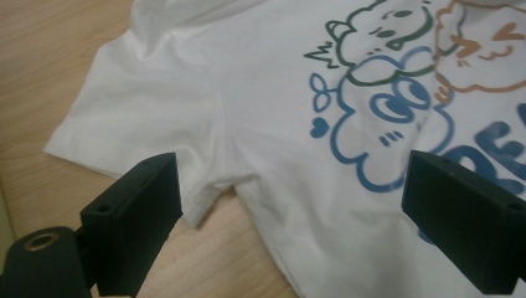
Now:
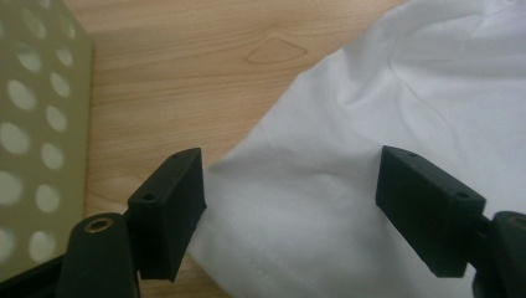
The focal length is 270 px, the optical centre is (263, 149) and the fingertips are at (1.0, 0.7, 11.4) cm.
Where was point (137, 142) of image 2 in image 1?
[21, 123]
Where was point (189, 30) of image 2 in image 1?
[40, 51]
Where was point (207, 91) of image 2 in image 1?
[61, 81]
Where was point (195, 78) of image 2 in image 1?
[51, 77]
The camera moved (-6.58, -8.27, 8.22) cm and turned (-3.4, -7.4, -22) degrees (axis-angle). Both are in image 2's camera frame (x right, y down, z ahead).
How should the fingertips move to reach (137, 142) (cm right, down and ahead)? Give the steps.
Same point in image 1: (21, 123)
Lens distortion: small
With the camera's turn undone = (21, 123) rotated by (3.4, 7.4, 22) degrees = (101, 34)
Parallax in y = 34 − 142 = -108 px
Pixels from centre = 34 − 149 = -115 px
Depth = (focal length × move down − pixels from centre × move ahead) / parallax = (270 × (-8.27) − (-115) × 8.22) / (-108) = (-2232.9 − (-945.3)) / (-108) = -1287.6 / (-108) = 11.9 cm
Right of the camera = (x − centre x) × depth / focal length = (137 − 263) × 11.9 / 270 = -5.6 cm
Down from the camera = (y − centre y) × depth / focal length = (142 − 149) × 11.9 / 270 = -0.3 cm
Offset = (right, down, depth) − fingertips = (-5.6, -0.3, 11.9) − (1.0, 0.7, 11.4) = (-6.6, -1.0, 0.5) cm
If I closed now, would that point be between the fingertips? no
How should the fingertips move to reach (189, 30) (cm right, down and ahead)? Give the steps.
Same point in image 1: (40, 51)
Lens distortion: small
With the camera's turn undone = (40, 51) rotated by (3.4, 7.4, 22) degrees = (138, -25)
Parallax in y = -25 − 30 = -55 px
Pixels from centre = -25 − 149 = -174 px
Depth = (focal length × move down − pixels from centre × move ahead) / parallax = (270 × (-8.27) − (-174) × 8.22) / (-55) = (-2232.9 − (-1430.28)) / (-55) = -802.62 / (-55) = 14.6 cm
Right of the camera = (x − centre x) × depth / focal length = (189 − 263) × 14.6 / 270 = -4.0 cm
Down from the camera = (y − centre y) × depth / focal length = (30 − 149) × 14.6 / 270 = -6.4 cm
Offset = (right, down, depth) − fingertips = (-4.0, -6.4, 14.6) − (1.0, 0.7, 11.4) = (-5.0, -7.1, 3.2) cm
If I closed now, would that point be between the fingertips? no
